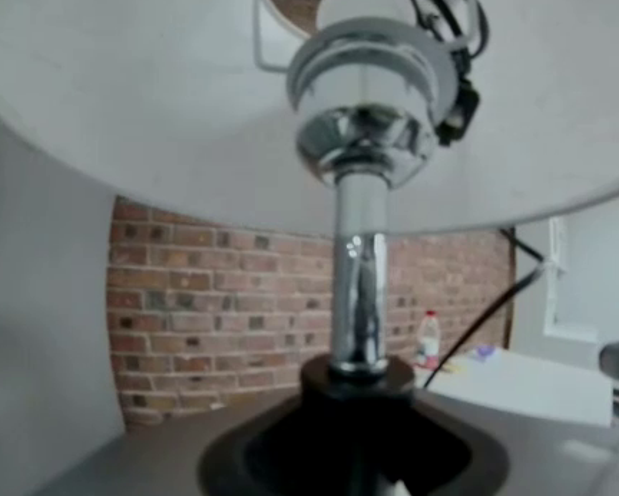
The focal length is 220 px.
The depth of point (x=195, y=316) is 22 in.
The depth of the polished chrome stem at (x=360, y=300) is 3 in.
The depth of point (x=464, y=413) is 2 in.
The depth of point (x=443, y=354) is 33 in.
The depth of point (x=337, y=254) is 3 in.
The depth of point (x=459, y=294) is 36 in.
